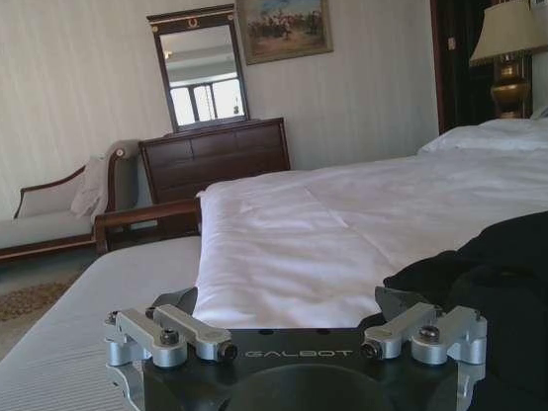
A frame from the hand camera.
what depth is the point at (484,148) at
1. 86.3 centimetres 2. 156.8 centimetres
2.

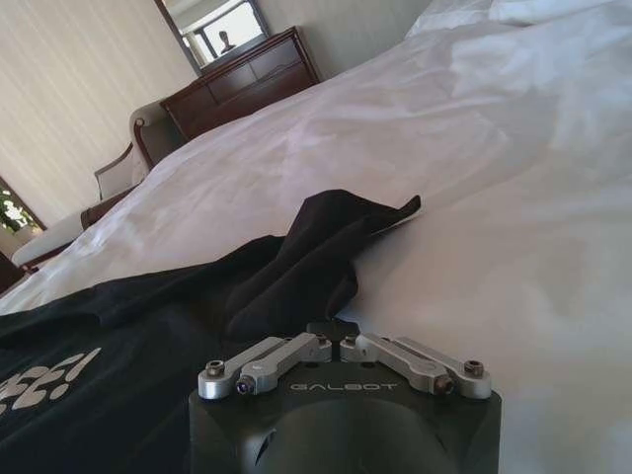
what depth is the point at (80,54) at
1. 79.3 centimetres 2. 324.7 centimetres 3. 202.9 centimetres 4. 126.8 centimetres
2.

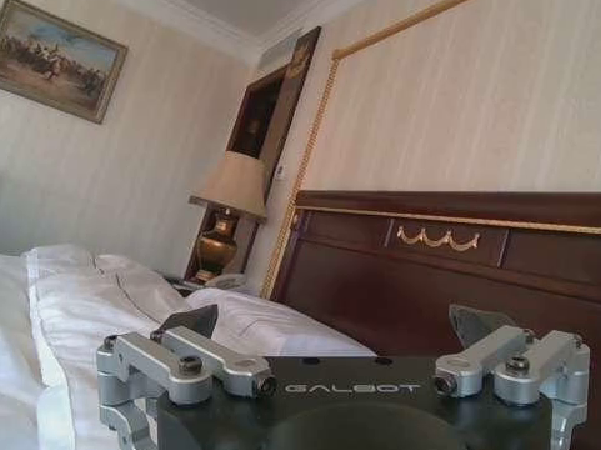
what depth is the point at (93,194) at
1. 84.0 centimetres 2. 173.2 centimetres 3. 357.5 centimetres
3.

